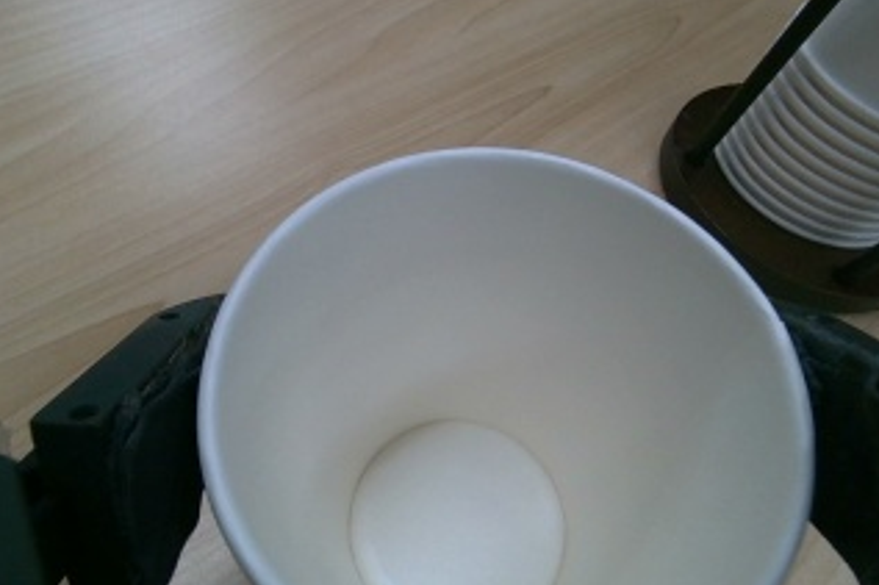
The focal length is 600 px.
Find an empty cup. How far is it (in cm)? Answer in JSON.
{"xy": [486, 331], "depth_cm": 11.0}
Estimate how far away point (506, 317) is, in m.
0.107
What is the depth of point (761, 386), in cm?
8.0
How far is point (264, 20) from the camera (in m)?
0.248
